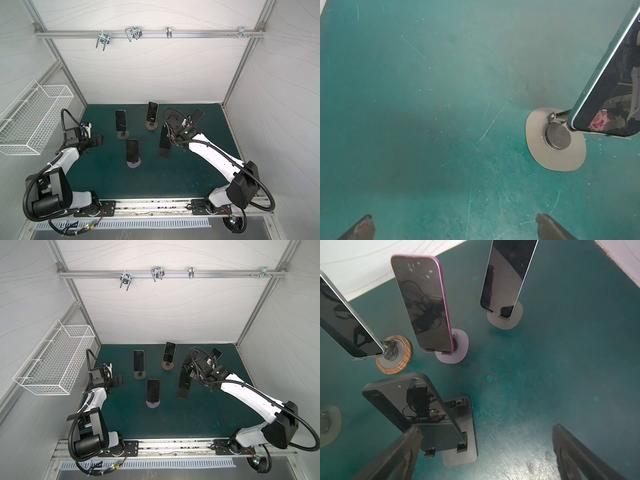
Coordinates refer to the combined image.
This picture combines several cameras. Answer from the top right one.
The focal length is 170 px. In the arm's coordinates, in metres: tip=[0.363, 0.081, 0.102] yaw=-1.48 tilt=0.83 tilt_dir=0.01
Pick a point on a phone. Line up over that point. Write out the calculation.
Phone: pixel (636, 65)
Going straight down, the gripper lands at: (446, 214)
Error right in the picture ≈ 0.140 m
Error up in the picture ≈ 0.103 m
Picture right, in the arm's axes = (cos(yaw), sin(yaw)) = (cos(-1.48), sin(-1.48)) = (0.091, -0.996)
Picture up, in the arm's axes = (-sin(yaw), cos(yaw)) = (0.996, 0.091)
Move = error right × picture right + error up × picture up = 0.140 × (0.091, -0.996) + 0.103 × (0.996, 0.091) = (0.115, -0.130) m
New position = tip + move = (0.363, 0.081) + (0.115, -0.130) = (0.478, -0.049) m
Length of the move = √(0.115² + (-0.130)²) = 0.174 m
Already lined up (within 0.02 m)? 0.174 ≥ 0.02, so no
